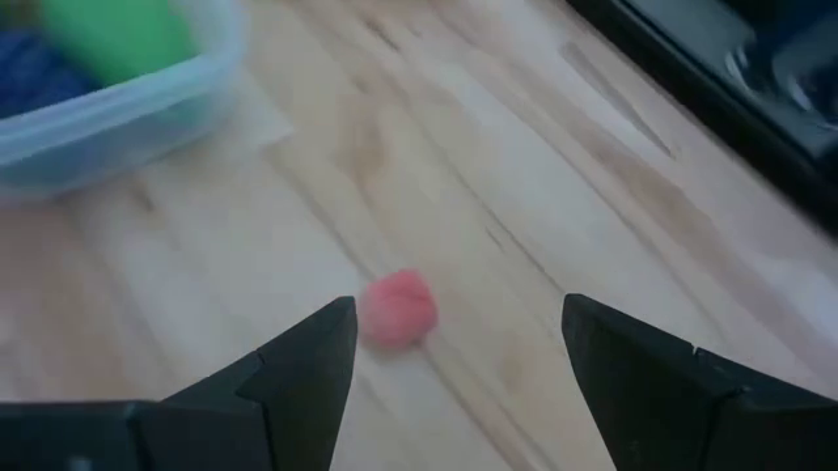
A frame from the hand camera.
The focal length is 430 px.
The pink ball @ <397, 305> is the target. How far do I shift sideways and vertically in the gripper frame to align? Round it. 2 cm to the left, 2 cm down
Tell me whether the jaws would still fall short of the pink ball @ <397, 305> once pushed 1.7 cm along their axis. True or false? True
